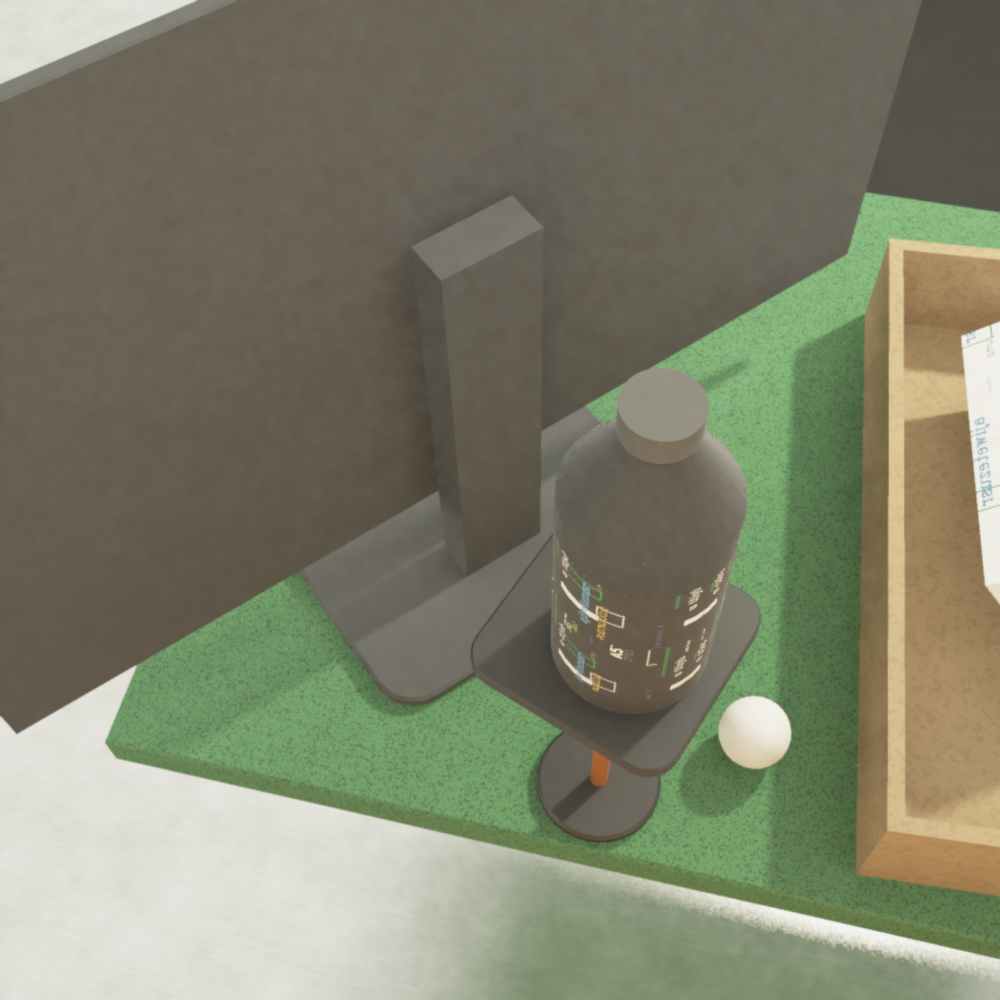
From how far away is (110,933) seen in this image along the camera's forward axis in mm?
1494

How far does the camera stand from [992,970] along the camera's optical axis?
57.17 inches

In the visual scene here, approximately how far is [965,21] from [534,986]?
41.77 inches

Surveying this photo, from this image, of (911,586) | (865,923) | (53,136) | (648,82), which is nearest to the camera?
(53,136)

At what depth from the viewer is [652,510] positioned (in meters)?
0.446

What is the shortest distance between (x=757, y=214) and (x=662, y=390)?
0.354 m

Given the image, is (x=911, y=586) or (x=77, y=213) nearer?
(x=77, y=213)

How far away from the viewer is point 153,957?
1479 mm

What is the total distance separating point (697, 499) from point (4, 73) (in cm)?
218.4

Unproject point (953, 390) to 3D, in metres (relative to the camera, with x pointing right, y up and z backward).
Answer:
(0.305, 0.074, -0.881)

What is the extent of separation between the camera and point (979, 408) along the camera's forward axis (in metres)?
0.790

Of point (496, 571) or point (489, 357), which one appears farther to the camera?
point (496, 571)

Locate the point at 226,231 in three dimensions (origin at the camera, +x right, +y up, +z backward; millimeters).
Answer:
(-108, 106, -518)

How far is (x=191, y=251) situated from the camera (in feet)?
1.688

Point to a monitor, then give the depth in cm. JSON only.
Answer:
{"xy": [377, 294], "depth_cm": 60.1}

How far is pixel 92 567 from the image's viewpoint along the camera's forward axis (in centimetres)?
62.3

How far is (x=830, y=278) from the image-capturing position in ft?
3.085

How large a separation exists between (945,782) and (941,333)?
328 mm
